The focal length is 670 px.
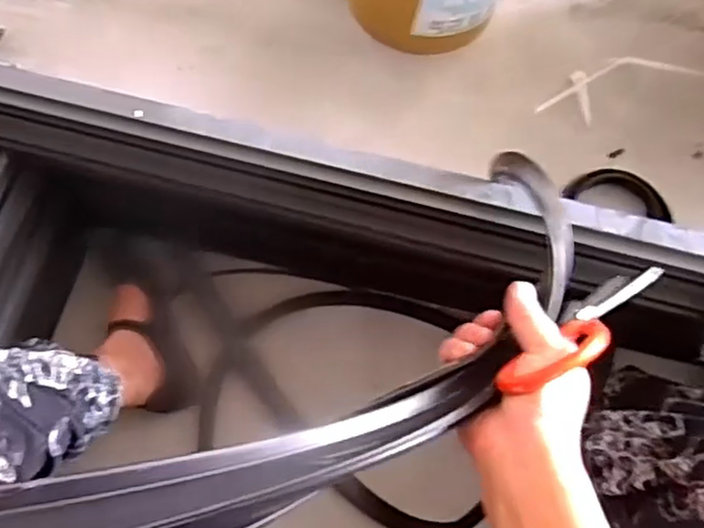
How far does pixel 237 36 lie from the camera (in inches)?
45.58

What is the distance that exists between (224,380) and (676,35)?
0.975 m

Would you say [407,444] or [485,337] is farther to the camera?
[485,337]

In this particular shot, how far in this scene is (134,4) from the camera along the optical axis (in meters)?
1.139

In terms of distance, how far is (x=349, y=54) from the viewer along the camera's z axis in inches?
45.02

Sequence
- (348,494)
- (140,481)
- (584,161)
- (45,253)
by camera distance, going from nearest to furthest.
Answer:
(140,481)
(45,253)
(348,494)
(584,161)

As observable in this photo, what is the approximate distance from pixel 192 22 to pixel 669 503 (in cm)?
102.9

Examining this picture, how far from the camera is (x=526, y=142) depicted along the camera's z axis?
1.025 meters

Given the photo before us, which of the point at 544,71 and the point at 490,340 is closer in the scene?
the point at 490,340

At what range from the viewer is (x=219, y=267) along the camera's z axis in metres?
0.965

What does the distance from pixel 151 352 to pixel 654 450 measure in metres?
0.588

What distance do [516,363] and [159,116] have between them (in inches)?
16.90

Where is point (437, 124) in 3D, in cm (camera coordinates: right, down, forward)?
(13.2, -22.1, 103.4)

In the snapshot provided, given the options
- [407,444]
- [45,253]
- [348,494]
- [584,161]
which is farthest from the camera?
[584,161]

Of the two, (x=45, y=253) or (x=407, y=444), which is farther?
(x=45, y=253)

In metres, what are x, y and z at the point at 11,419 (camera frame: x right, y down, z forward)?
(-0.275, 0.123, 0.541)

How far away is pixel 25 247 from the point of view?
2.566ft

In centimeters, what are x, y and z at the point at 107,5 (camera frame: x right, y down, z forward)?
(-43.6, -46.0, 113.3)

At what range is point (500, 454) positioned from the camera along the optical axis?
394 millimetres

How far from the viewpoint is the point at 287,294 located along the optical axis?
99.3cm

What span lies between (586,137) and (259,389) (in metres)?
0.668

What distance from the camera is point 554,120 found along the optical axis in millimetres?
1080

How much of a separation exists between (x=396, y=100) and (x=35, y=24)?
0.645 meters
